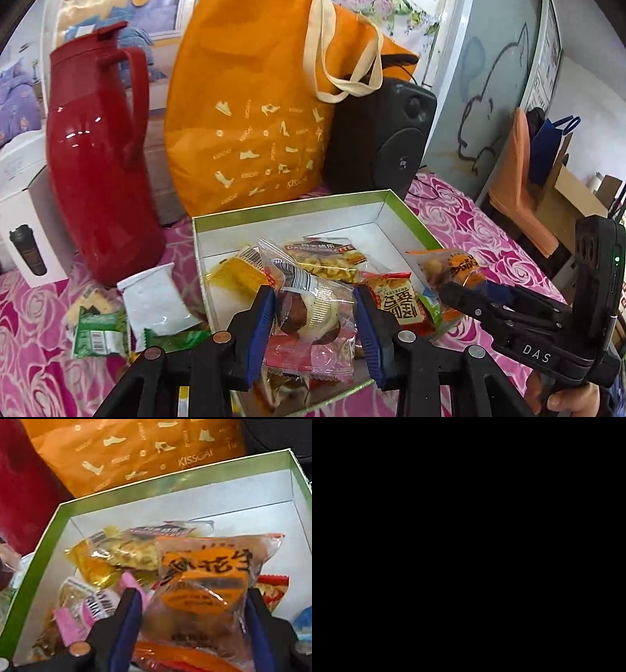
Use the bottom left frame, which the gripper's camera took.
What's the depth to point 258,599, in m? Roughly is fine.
0.10 m or so.
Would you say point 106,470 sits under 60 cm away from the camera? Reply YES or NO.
YES
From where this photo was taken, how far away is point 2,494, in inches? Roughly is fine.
The camera is 15 in from point 2,494.
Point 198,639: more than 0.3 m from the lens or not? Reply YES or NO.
NO
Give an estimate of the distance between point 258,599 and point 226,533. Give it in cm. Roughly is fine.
Straight line: 20 cm.
